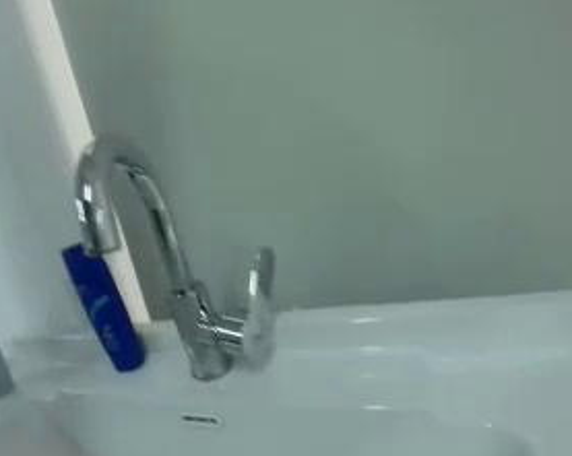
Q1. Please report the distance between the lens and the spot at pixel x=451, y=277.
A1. 45.9 centimetres

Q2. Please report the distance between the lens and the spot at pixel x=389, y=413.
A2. 25.8 centimetres

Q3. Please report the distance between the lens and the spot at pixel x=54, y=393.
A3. 32.3 centimetres

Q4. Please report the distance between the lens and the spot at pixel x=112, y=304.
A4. 32.4 centimetres

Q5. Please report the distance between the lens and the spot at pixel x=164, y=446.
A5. 25.5 centimetres

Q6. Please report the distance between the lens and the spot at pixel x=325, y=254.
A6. 48.3 centimetres

